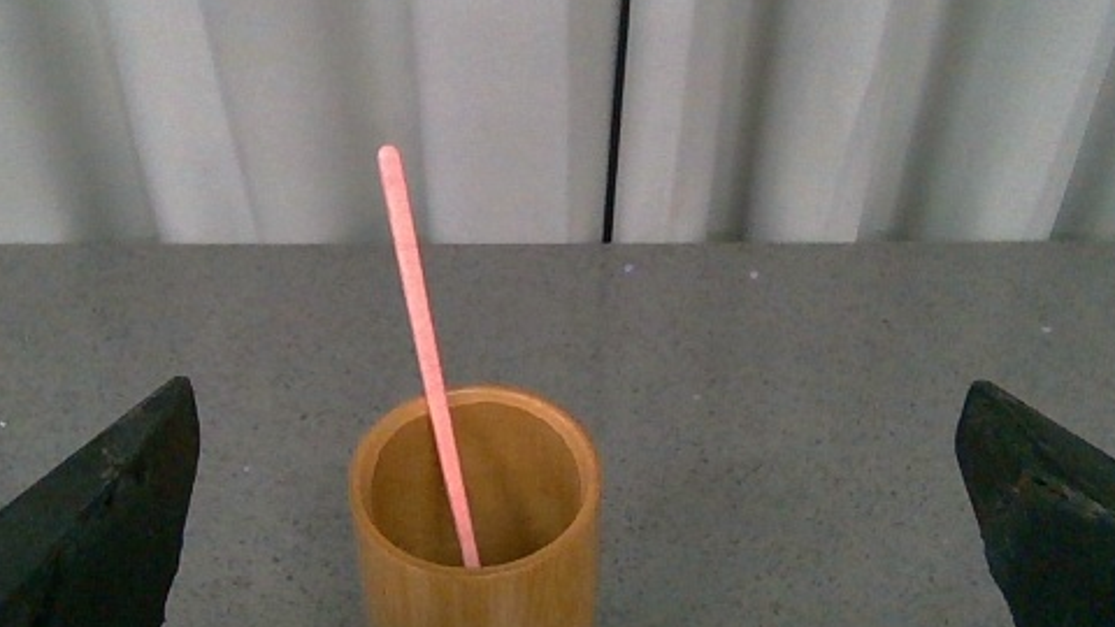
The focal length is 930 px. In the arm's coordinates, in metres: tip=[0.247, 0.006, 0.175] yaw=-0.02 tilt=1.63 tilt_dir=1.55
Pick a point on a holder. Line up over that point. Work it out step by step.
Holder: pixel (475, 604)
Spot straight below the gripper: below the image
Offset right in the image ≈ -0.015 m
Offset up in the image ≈ 0.103 m
Image right, in the arm's axes = (cos(yaw), sin(yaw)) = (cos(-0.02), sin(-0.02)) = (1.000, -0.020)
Image up, in the arm's axes = (-sin(yaw), cos(yaw)) = (0.020, 1.000)
Move = offset right × image right + offset up × image up = -0.015 × (1.000, -0.020) + 0.103 × (0.020, 1.000) = (-0.013, 0.103) m
New position = tip + move = (0.247, 0.006) + (-0.013, 0.103) = (0.234, 0.109) m
Length of the move = √((-0.013)² + 0.103²) = 0.104 m
Lined up before the move (within 0.02 m)? 0.104 ≥ 0.02, so no
